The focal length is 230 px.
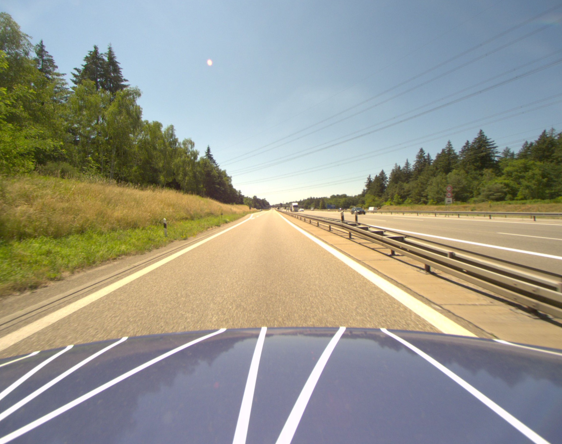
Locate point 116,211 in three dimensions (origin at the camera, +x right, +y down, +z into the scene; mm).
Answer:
(-7542, -461, 10000)

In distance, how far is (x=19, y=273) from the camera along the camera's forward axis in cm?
471

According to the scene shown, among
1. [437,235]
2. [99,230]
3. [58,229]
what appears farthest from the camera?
[437,235]

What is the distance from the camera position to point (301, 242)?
11057 mm

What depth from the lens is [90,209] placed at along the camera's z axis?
29.9 feet

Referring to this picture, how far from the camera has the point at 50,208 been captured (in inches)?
284

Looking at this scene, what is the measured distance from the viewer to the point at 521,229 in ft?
51.4

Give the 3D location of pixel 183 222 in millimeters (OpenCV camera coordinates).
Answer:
(-7293, -16, 16592)

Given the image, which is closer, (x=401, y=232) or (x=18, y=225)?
(x=18, y=225)

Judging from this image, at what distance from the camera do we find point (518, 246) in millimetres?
9617

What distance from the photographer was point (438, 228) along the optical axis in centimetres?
1728

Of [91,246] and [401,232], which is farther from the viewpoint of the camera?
[401,232]

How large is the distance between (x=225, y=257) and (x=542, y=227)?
20926 millimetres

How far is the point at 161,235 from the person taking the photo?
11379 millimetres

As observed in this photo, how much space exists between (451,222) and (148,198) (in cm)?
2610

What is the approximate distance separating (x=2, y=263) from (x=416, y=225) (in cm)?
2291

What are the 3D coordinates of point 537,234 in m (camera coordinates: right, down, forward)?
(12.93, 0.62, 12.87)

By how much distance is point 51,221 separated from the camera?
6.76 m

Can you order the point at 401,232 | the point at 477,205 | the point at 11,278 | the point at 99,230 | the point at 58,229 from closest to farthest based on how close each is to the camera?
the point at 11,278
the point at 58,229
the point at 99,230
the point at 401,232
the point at 477,205

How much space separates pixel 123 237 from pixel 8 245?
12.5 ft

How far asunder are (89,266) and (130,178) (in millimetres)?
33969

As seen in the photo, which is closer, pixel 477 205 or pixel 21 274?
pixel 21 274

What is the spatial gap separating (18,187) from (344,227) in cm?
1247
